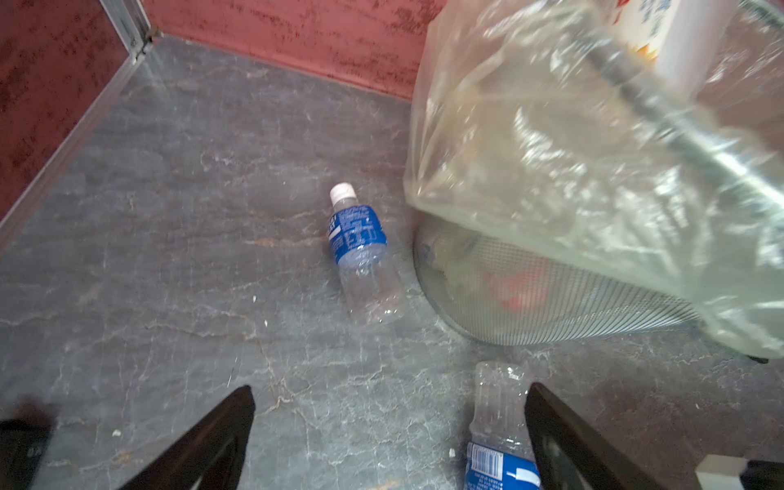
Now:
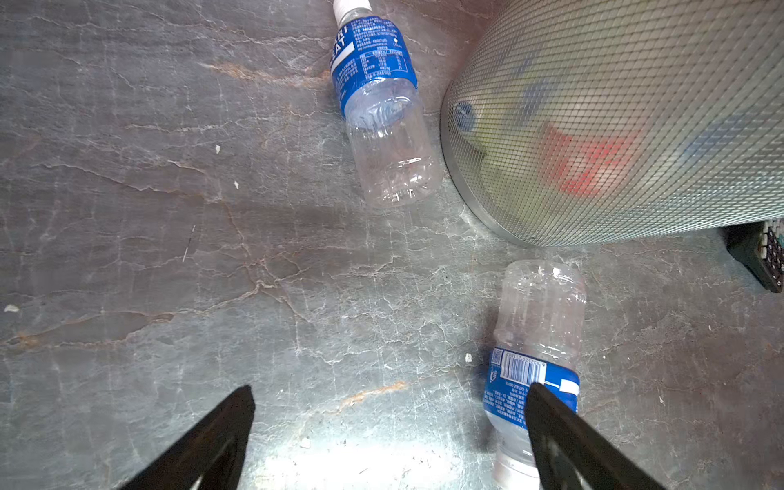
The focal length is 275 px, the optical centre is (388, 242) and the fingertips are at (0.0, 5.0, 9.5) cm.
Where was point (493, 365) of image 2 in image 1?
[467, 458]
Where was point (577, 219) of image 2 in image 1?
[516, 327]
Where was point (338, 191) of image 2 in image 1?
[338, 318]
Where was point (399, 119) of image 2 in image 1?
[375, 268]
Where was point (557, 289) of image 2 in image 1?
[508, 386]
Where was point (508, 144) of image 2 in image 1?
[458, 272]
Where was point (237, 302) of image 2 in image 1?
[264, 415]
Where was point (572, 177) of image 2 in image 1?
[504, 298]
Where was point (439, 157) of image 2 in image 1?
[414, 281]
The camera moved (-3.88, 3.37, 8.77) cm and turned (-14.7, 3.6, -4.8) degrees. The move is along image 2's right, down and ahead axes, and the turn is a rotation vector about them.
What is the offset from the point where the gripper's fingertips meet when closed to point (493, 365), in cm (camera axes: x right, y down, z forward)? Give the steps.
In image 1: (467, 458)
Lens distortion: small
Corrected for the turn = (467, 458) rotated by (14.7, -3.6, 4.8) degrees = (426, 363)
Shift in x = 426 - 493 = -67 px
Pixels from centre = 426 - 388 = 38 px
Depth = (focal length * move right - pixels from centre * move ahead) / shift = (275 * (-3.88) - 38 * 8.77) / (-67) = (-1067 - 333.26) / (-67) = -1400.26 / (-67) = 20.9 cm
Right of the camera: about 8.0 cm
Down from the camera: about 8.7 cm
From the fingertips = (right, down, depth) - fingertips = (8.0, 8.7, 20.9) - (0.0, 5.0, 9.5) = (8.0, 3.7, 11.4) cm
Would closing now pinch that exact spot? no
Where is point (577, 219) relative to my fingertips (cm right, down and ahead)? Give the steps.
In image 1: (516, 327)
Lens distortion: small
Corrected for the turn = (516, 327) rotated by (14.7, -3.6, 4.8) degrees = (486, 262)
Shift in x = 486 - 577 = -91 px
Pixels from centre = 486 - 388 = 98 px
Depth = (focal length * move right - pixels from centre * move ahead) / shift = (275 * (-3.88) - 98 * 8.77) / (-91) = (-1067 - 859.46) / (-91) = -1926.46 / (-91) = 21.2 cm
Right of the camera = (x - centre x) * depth / focal length = (577 - 388) * 21.2 / 275 = 14.6 cm
Down from the camera = (y - centre y) * depth / focal length = (219 - 242) * 21.2 / 275 = -1.8 cm
From the fingertips = (right, down, depth) - fingertips = (14.6, -1.8, 21.2) - (0.0, 5.0, 9.5) = (14.6, -6.8, 11.7) cm
Would closing now pinch that exact spot? no
